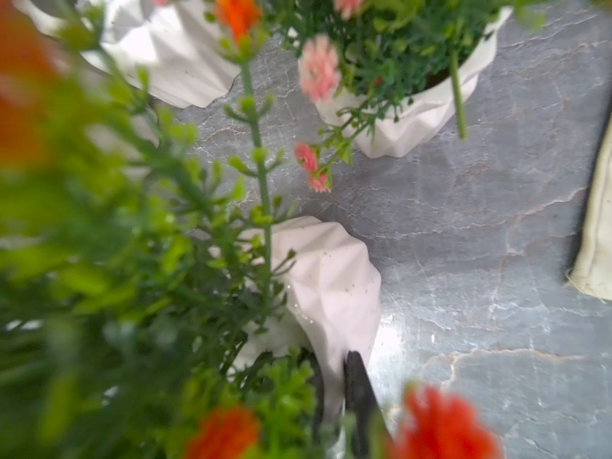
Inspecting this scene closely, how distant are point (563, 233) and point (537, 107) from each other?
76mm

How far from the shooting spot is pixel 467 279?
164 mm

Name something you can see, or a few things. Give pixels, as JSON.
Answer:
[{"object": "orange-flowered pot", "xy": [329, 278]}]

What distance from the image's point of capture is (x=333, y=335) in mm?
93

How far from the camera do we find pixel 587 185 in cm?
14.3

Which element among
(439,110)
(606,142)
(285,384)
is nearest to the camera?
(285,384)

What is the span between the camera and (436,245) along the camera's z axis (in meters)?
0.167

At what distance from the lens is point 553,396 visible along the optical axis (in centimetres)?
15.7

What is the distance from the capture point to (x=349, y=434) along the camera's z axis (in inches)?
2.80

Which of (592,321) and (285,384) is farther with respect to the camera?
(592,321)

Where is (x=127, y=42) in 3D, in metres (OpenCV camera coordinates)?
(-0.087, -0.086, 0.134)

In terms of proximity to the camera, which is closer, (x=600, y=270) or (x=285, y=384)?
(x=285, y=384)

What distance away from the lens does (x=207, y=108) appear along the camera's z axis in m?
0.199

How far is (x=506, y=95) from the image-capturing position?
150 millimetres

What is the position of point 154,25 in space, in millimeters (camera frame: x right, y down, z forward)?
(-73, -94, 131)

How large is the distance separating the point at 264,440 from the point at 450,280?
0.493 ft

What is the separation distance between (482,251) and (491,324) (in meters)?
0.047

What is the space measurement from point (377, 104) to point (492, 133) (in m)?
0.127
